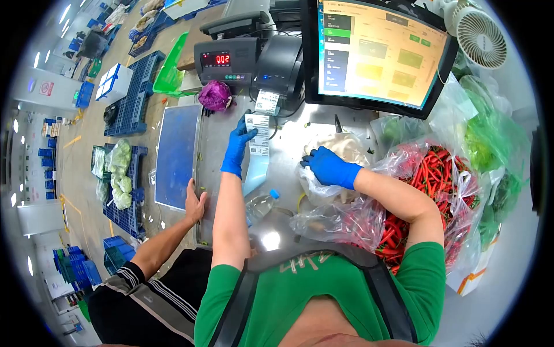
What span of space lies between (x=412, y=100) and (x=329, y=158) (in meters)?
0.32

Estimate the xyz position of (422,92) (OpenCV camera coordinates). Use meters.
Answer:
(0.420, -0.222, 0.330)

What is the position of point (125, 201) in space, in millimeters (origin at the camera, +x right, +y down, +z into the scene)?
(-1725, 342, 1510)

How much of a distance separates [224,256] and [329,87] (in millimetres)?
479

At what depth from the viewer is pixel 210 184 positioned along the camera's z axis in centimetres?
62.3

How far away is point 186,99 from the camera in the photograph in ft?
3.43

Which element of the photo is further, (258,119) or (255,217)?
(255,217)

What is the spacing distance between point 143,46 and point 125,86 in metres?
0.81

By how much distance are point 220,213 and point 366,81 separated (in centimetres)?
50.0

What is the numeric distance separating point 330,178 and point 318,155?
7.5 centimetres

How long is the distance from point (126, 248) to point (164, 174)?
2294mm

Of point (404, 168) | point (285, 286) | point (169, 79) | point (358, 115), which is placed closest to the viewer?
point (285, 286)

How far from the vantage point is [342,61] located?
0.34 metres

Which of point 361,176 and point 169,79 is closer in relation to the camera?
point 361,176

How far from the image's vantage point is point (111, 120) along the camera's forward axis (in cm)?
180.0

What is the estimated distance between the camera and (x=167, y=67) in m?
1.34

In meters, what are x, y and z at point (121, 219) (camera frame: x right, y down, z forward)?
(-1.982, 0.617, 1.613)

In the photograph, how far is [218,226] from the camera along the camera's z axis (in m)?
0.39

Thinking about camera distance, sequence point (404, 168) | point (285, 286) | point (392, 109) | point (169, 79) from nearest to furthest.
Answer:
point (285, 286) < point (404, 168) < point (392, 109) < point (169, 79)

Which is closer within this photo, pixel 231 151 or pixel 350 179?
pixel 350 179

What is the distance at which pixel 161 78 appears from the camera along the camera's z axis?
1365 millimetres

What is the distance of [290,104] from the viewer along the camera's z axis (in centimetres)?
51.7

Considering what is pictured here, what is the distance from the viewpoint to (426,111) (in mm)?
373
